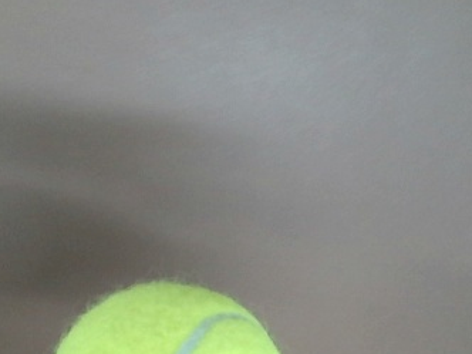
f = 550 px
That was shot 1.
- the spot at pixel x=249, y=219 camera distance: 36.9 cm.
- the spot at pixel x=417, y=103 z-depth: 36.9 cm.
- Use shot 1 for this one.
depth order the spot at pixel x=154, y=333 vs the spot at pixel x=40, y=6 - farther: The spot at pixel x=40, y=6.
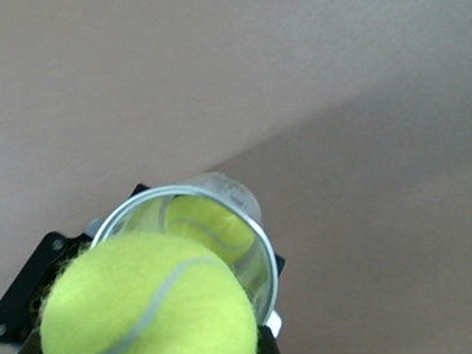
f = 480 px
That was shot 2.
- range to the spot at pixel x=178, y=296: 12.9 cm.
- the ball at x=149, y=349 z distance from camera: 12.0 cm.
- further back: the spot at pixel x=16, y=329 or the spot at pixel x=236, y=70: The spot at pixel x=236, y=70.
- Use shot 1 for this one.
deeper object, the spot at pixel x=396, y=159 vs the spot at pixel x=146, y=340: The spot at pixel x=396, y=159.
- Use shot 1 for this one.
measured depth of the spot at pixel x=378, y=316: 39.1 cm.
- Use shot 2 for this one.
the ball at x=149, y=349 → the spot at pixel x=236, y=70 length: 28.5 cm.
